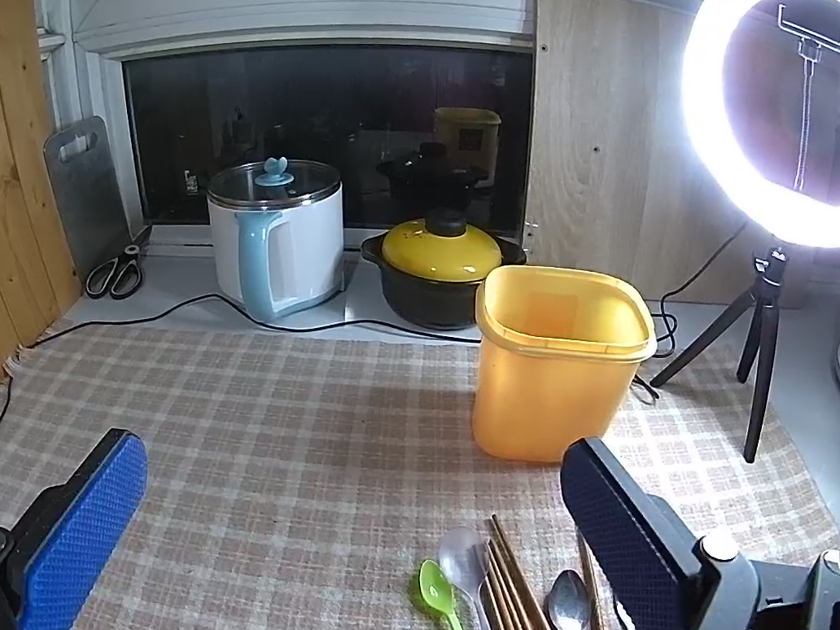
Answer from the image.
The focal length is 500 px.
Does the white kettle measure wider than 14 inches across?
nope
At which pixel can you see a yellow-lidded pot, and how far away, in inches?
(441, 270), 21.3 inches
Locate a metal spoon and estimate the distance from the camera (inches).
(571, 612), 10.9 inches
